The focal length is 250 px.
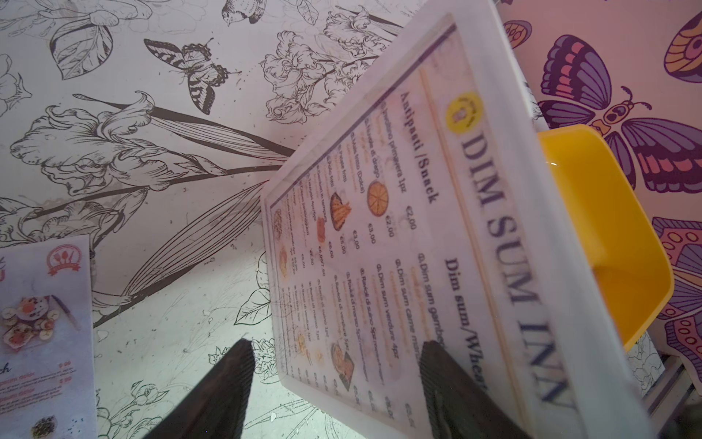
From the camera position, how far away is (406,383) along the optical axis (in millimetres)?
110

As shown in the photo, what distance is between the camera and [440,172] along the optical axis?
0.319ft

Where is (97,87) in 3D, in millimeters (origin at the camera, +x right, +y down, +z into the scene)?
(-230, -113, 232)

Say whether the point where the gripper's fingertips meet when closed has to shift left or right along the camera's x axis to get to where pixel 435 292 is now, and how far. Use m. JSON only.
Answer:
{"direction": "right", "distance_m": 0.039}

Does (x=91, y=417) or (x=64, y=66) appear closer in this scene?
(x=91, y=417)

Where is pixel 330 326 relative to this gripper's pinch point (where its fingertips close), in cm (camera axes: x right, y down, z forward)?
(-0.7, 1.7, 6.3)

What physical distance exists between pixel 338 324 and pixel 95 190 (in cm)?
23.2

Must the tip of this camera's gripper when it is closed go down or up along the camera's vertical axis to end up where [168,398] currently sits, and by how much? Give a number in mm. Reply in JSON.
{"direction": "down", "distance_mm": 84}

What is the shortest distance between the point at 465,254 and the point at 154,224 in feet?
0.810

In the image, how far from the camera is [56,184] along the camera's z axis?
0.203 meters

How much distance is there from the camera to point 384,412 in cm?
11.8

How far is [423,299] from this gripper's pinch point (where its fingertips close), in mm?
41

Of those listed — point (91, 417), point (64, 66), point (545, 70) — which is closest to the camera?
point (91, 417)

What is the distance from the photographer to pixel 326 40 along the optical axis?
1.125ft

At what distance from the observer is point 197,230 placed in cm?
22.8

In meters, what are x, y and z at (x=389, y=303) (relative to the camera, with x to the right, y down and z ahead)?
(0.024, 0.041, 0.121)

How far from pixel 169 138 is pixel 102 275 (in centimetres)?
12.6

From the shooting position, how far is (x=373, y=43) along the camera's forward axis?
37.3 cm

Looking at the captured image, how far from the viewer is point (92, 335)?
0.611 feet

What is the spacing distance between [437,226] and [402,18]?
0.447 metres

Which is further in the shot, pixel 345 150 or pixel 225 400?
pixel 345 150

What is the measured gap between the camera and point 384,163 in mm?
119

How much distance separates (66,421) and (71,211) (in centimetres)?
14.5

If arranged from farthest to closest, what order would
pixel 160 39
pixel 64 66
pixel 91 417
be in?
pixel 160 39 > pixel 64 66 > pixel 91 417

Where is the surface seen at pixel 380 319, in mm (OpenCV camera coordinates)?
(20, 49, 125)

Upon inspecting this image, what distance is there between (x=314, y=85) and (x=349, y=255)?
0.823 ft
